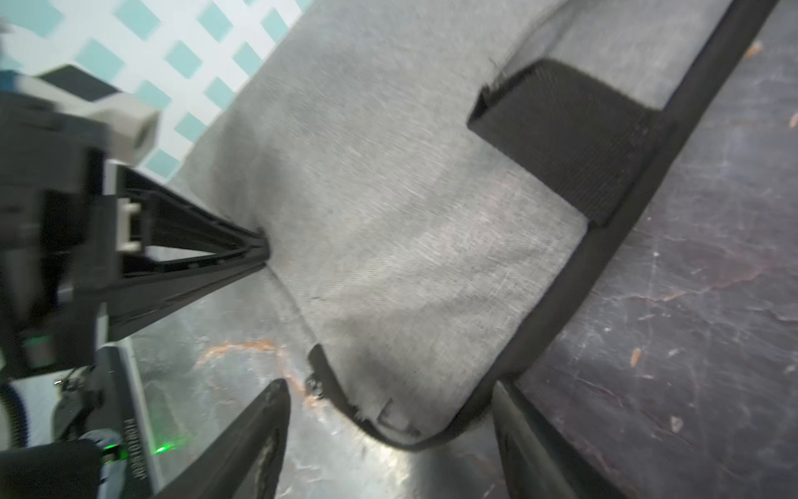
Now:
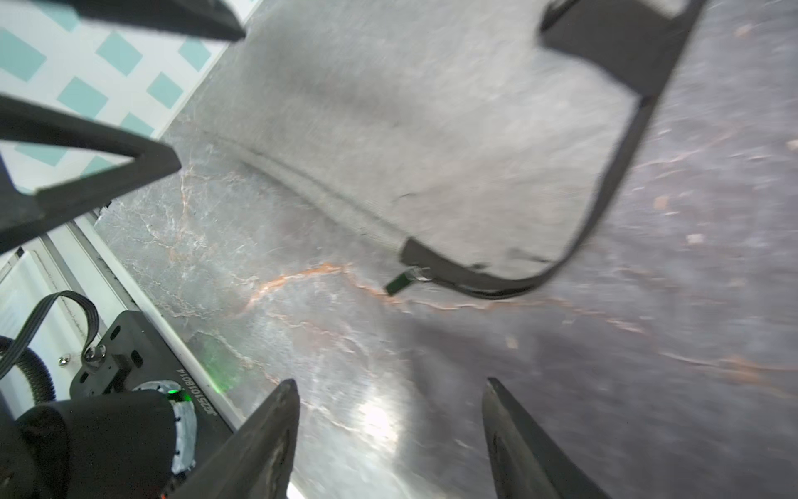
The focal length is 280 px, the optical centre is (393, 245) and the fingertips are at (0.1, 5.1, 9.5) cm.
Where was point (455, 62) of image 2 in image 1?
[395, 144]
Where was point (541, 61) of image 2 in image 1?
[479, 155]
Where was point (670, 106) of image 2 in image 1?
[669, 219]
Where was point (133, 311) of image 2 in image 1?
[111, 347]
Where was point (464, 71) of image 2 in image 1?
[401, 157]
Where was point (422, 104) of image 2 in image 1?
[356, 190]
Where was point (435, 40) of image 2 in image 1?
[382, 115]
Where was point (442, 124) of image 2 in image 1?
[369, 220]
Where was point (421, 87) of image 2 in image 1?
[358, 170]
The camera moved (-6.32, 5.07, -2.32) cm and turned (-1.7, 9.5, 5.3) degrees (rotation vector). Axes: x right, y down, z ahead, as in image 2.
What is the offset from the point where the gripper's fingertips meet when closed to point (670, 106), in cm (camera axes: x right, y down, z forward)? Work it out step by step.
In image 1: (669, 219)
Lens distortion: small, but non-square pixels can throw off triangulation
Depth by eye ≈ 16.2 cm
Right of the camera ≈ 16.1 cm
Down from the camera ≈ -7.5 cm
From the fingertips = (right, down, depth) − fingertips = (16.1, -7.5, 16.2) − (0.1, 5.1, 9.5) = (16.0, -12.6, 6.7) cm
Between the fingers? no
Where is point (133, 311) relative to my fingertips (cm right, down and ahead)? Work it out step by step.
In image 1: (111, 347)
Lens distortion: small
Corrected for the turn = (111, 347) rotated by (1.7, -9.5, -5.3) degrees = (16, 391)
Parallax in x = 16 − 133 = -117 px
Pixels from centre = 16 − 393 = -377 px
Depth = (focal length × move right − pixels from centre × move ahead) / parallax = (280 × (-6.32) − (-377) × (-2.32)) / (-117) = (-1769.6 − 874.64) / (-117) = -2644.24 / (-117) = 22.6 cm
Right of the camera ≈ -21.0 cm
Down from the camera ≈ 5.0 cm
From the fingertips = (right, down, depth) − fingertips = (-21.0, 5.0, 22.6) − (0.1, 5.1, 9.5) = (-21.1, -0.1, 13.1) cm
Between the fingers? no
